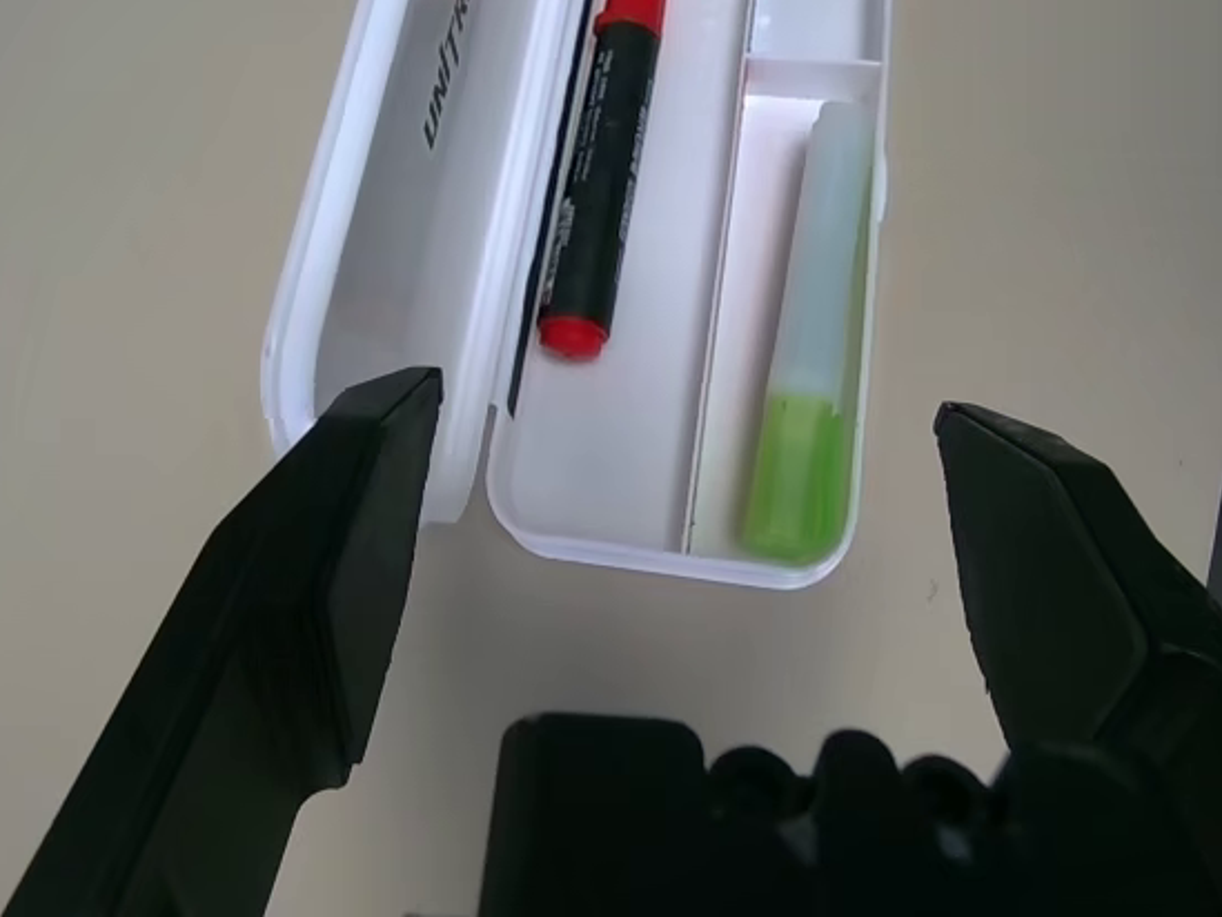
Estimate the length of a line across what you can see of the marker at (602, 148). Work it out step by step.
Physical size ≈ 1.8 cm
Edge pixels: (574, 144), (640, 155)
Size in the image = √((640 − 574)² + (155 − 144)²) = 67 px
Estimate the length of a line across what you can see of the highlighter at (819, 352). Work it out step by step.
Physical size ≈ 11.6 cm
Edge pixels: (789, 564), (854, 108)
Size in the image = √((854 − 789)² + (564 − 108)²) = 461 px
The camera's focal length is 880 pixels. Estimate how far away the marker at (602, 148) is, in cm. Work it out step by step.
Distance from the camera = focal length × physical size ÷ size in the image = 880 × 1.8 ÷ 67 = 23.6 cm
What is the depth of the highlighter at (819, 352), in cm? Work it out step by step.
Distance from the camera = focal length × physical size ÷ size in the image = 880 × 11.6 ÷ 461 = 22.1 cm
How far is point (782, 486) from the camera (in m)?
0.196
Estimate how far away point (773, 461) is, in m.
0.197
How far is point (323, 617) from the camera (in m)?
0.079
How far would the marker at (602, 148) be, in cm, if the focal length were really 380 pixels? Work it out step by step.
Distance from the camera = focal length × physical size ÷ size in the image = 380 × 1.8 ÷ 67 = 10.2 cm
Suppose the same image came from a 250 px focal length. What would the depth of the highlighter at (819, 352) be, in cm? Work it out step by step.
Distance from the camera = focal length × physical size ÷ size in the image = 250 × 11.6 ÷ 461 = 6.3 cm
